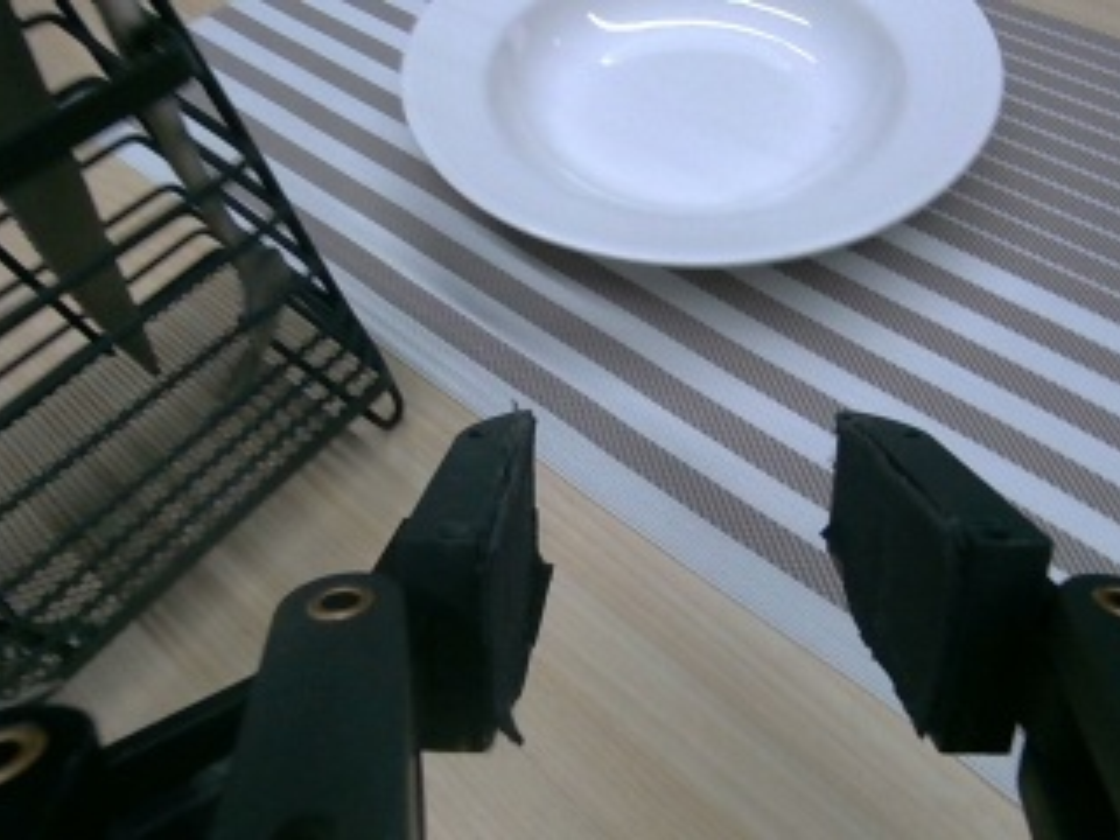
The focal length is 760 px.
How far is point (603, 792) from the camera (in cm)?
18.2
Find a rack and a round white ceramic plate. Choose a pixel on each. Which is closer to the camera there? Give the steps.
Rack: pixel (19, 453), depth ~ 23.6 cm
Round white ceramic plate: pixel (677, 131), depth ~ 28.9 cm
Depths: 23.6 < 28.9
Answer: rack
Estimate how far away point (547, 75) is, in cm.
30.4
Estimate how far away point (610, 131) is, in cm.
29.1
